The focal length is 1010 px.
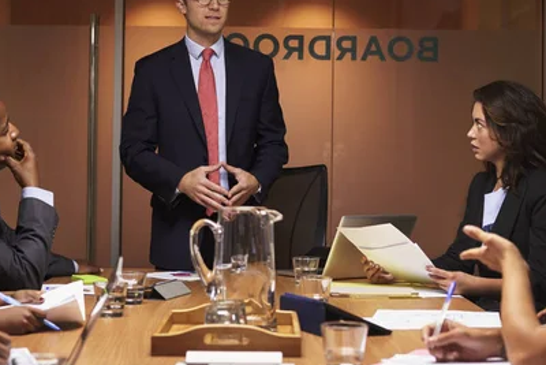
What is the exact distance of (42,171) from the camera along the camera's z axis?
18.0 feet

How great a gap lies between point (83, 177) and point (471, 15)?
7.50 feet

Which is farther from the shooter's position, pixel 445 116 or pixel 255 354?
pixel 445 116

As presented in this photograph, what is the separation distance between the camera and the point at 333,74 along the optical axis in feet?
18.1

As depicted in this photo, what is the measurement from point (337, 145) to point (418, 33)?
749 mm

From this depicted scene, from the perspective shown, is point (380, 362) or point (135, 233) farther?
point (135, 233)

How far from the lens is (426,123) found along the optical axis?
5527mm

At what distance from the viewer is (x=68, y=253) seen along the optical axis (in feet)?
18.0

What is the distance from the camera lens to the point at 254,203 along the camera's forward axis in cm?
410

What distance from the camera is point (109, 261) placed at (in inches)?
217

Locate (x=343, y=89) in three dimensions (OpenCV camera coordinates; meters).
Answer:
(0.38, -0.51, 5.52)

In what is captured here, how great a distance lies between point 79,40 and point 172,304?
308cm

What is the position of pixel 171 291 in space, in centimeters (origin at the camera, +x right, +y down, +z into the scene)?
(-28, 31, 283)

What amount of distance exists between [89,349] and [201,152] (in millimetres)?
2191

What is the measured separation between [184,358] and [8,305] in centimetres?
66

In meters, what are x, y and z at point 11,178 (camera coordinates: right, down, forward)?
(-1.44, -0.02, 5.53)

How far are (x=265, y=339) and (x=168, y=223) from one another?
202 centimetres

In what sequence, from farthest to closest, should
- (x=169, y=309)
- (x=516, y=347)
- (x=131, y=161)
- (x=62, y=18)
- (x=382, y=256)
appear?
1. (x=62, y=18)
2. (x=131, y=161)
3. (x=382, y=256)
4. (x=169, y=309)
5. (x=516, y=347)

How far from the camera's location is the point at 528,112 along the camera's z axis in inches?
140

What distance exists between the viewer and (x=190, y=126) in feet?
13.8

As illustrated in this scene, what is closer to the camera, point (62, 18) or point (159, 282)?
point (159, 282)

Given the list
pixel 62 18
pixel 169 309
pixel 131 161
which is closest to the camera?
pixel 169 309

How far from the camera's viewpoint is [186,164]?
4167 millimetres
